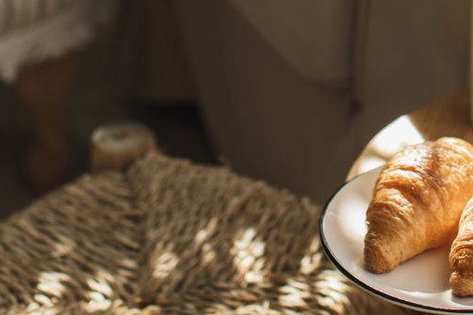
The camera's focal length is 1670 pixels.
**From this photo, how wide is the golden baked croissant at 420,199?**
5.1 centimetres

